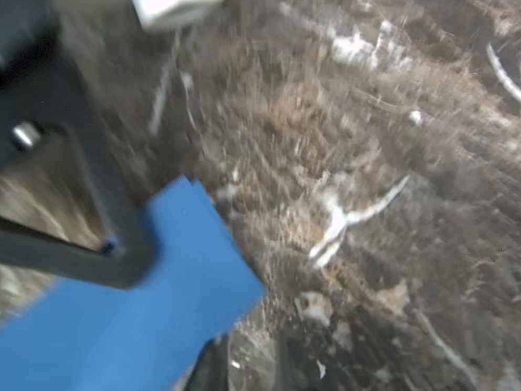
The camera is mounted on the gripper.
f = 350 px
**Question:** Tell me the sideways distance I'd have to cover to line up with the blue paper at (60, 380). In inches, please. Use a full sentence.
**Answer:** Compared with the fingertips, the blue paper at (60, 380) sits off to the side by 2.5 inches left.

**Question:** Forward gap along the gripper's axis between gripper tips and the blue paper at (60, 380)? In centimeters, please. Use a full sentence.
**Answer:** The approach-axis offset between the TCP and the blue paper at (60, 380) is 1.2 centimeters.

